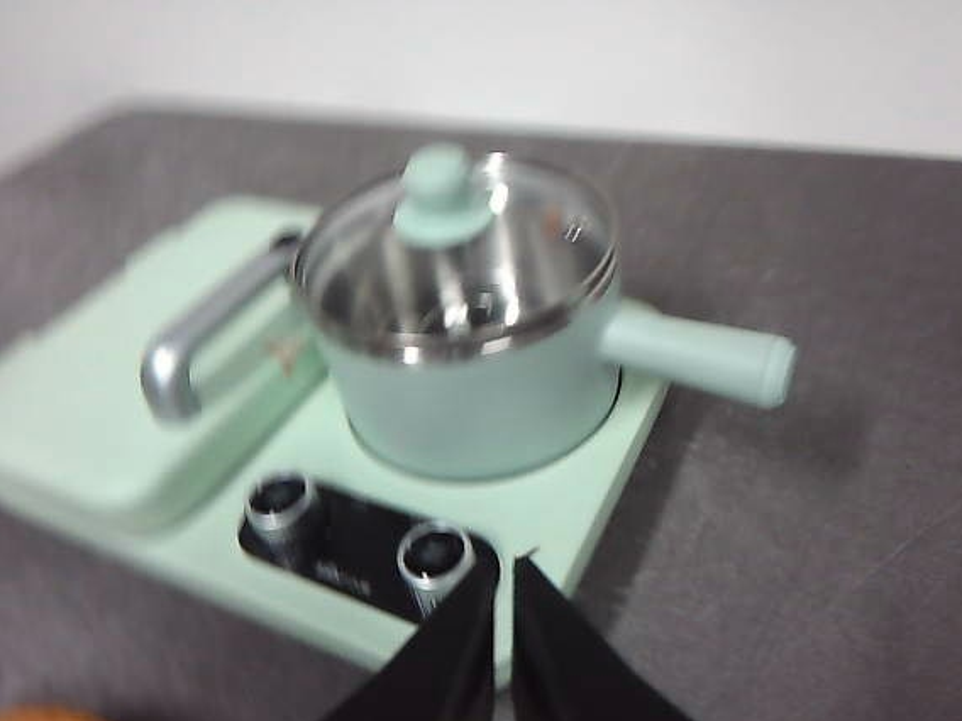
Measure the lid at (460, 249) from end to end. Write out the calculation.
Physical span ~ 15.3 cm
Edges: (295, 268), (614, 232)
Span in pixels = sqrt((614 - 295)**2 + (268 - 232)**2) = 321 px
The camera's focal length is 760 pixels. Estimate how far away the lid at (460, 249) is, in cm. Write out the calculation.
Distance = focal length * physical span / span in pixels = 760 * 15.3 / 321 = 36.2 cm
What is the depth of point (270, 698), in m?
0.368
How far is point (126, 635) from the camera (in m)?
0.404
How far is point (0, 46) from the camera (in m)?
1.061
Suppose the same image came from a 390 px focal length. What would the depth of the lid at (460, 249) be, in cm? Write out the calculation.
Distance = focal length * physical span / span in pixels = 390 * 15.3 / 321 = 18.6 cm
